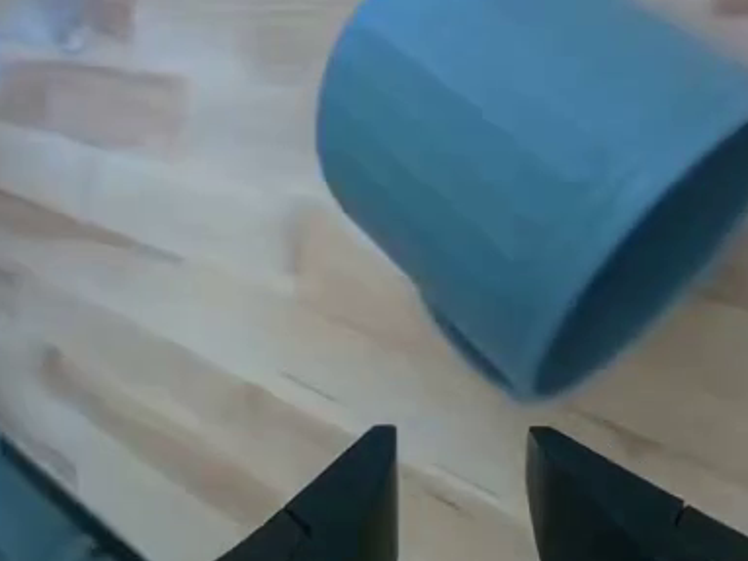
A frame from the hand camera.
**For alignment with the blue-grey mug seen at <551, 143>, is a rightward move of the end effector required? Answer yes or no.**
Yes.

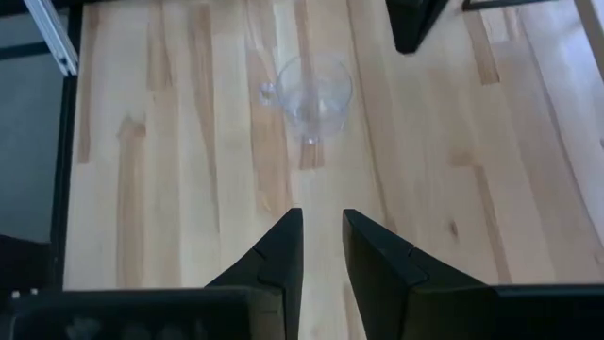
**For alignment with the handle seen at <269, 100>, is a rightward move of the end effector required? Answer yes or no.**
No.

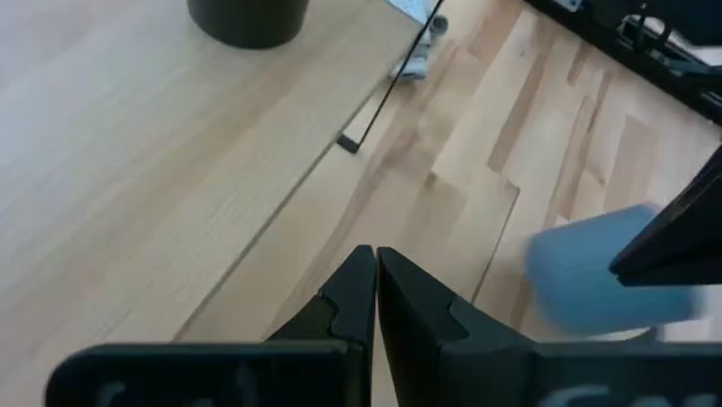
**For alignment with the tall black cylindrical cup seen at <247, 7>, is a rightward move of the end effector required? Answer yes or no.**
No.

